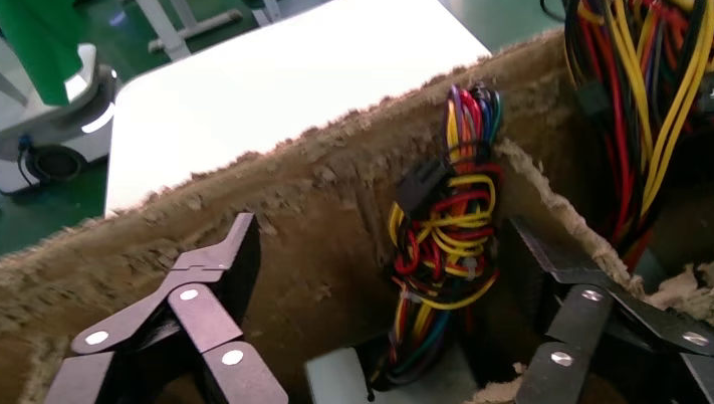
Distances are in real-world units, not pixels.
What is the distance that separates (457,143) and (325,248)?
8.3cm

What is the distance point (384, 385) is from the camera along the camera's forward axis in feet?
0.73

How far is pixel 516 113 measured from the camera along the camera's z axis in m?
0.18

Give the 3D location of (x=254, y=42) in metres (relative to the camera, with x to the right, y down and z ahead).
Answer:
(-0.186, -0.288, 0.792)

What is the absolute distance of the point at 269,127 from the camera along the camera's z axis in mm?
632

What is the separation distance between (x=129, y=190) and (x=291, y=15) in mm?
961

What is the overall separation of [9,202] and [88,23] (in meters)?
1.41

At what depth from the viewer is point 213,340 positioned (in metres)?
0.09

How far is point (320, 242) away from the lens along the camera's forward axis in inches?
7.92

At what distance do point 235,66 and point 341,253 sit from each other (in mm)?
635

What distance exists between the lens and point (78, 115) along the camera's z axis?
5.184 ft

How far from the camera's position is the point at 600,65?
0.522 ft

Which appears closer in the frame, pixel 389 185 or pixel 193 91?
pixel 389 185

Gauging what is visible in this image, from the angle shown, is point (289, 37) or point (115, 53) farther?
point (115, 53)

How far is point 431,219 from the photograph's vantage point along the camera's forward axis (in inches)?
6.47

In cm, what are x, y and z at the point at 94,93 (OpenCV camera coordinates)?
(-96.1, -39.5, 158.4)

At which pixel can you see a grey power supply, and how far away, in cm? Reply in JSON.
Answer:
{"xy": [348, 385], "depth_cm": 23.4}
